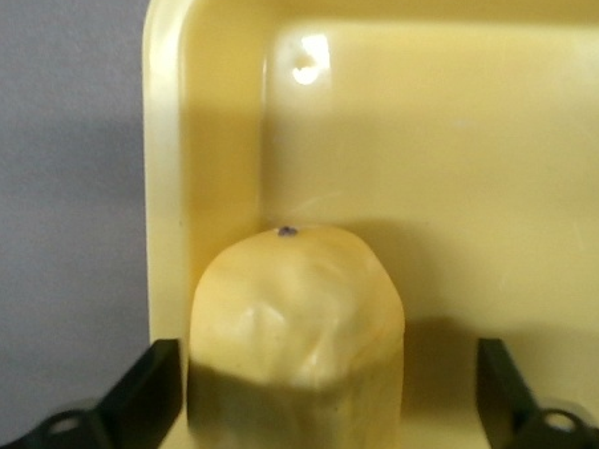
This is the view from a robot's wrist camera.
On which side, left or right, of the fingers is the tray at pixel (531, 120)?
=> Right
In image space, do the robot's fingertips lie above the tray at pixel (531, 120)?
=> No
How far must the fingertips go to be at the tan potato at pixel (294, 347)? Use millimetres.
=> 42mm
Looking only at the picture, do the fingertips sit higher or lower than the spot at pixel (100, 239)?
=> Lower
